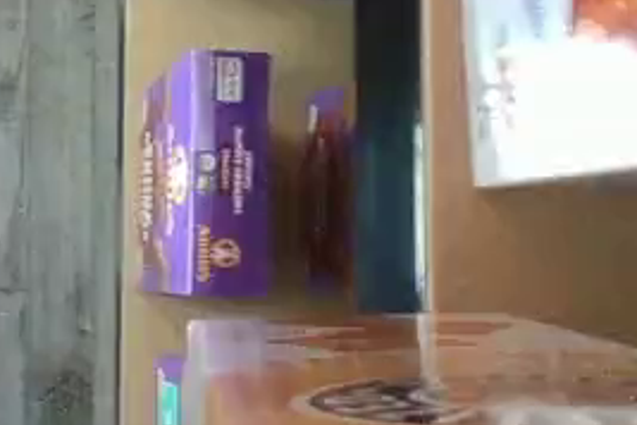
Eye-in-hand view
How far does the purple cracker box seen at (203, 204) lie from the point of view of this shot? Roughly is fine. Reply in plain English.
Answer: It's about 793 mm away.
